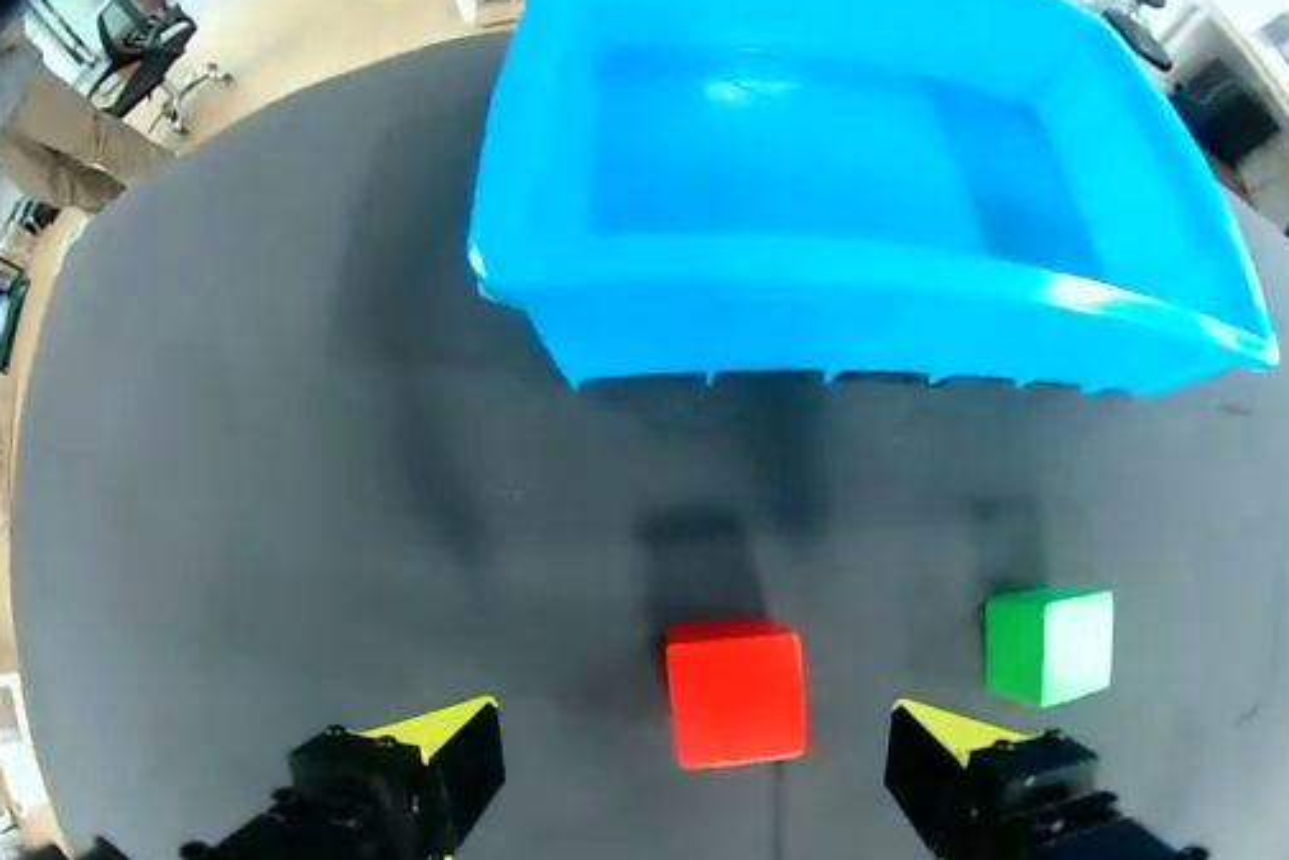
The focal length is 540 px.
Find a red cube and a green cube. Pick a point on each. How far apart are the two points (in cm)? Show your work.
Red cube: pixel (738, 667), depth: about 11.3 cm
Green cube: pixel (1045, 634), depth: about 11.7 cm
Gap in the image plane: about 8.3 cm
Depth gap = 11.7 - 11.3 = 0.4 cm
Distance = sqrt(gap in the image plane^2 + depth gap^2) = sqrt(8.3^2 + 0.4^2) = 8.3 cm
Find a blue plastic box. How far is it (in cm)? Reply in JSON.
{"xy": [784, 141], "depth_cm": 15.1}
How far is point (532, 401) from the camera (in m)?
0.145
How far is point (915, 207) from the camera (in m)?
0.152
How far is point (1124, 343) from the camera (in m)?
0.103
